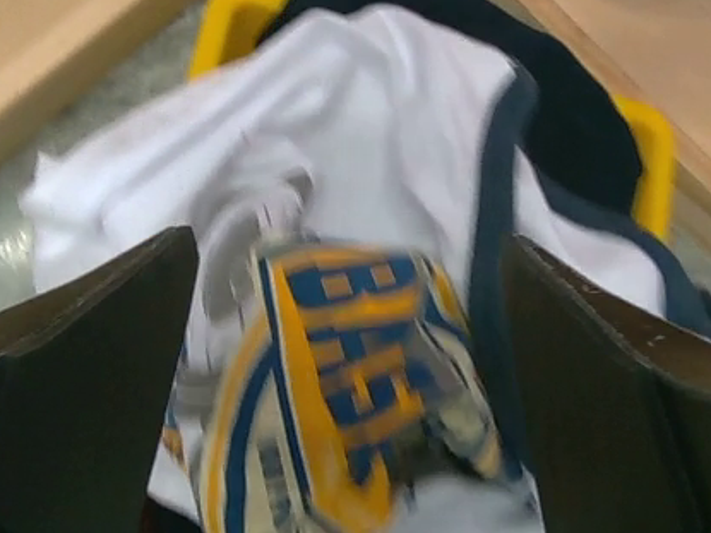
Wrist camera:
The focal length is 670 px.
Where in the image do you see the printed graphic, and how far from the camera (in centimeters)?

341,386, 18 cm

